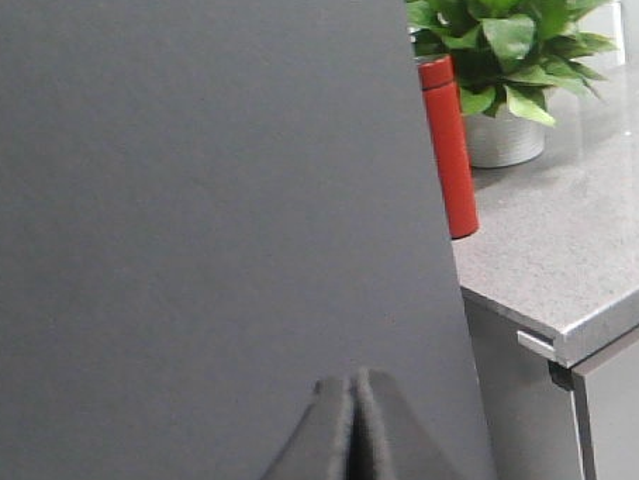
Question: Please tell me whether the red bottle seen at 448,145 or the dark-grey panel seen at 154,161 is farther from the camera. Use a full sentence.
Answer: Comparing the dark-grey panel seen at 154,161 and the red bottle seen at 448,145, the more distant object is the red bottle.

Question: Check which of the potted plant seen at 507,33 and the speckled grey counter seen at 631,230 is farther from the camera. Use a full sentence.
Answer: As for the potted plant seen at 507,33 and the speckled grey counter seen at 631,230, the farther away is the potted plant.

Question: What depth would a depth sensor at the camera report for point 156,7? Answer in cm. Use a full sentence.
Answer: Point 156,7 is at a depth of 42 cm.

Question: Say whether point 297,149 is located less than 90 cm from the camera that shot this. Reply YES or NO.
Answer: YES

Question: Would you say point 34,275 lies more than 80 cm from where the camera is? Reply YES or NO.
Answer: NO

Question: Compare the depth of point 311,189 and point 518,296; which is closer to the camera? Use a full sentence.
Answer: Between point 311,189 and point 518,296, the one more in the foreground is point 311,189.

